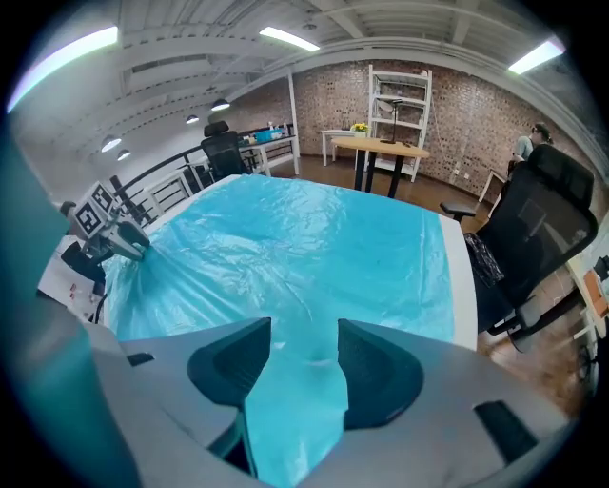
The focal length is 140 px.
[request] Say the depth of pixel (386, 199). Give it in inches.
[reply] 11.6in
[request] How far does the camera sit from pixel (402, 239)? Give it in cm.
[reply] 20.7cm
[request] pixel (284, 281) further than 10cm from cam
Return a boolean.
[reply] true
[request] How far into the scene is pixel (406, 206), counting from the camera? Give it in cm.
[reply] 27.2cm
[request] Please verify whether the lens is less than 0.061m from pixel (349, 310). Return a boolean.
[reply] false
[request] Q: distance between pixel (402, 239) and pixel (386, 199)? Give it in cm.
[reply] 13.3cm
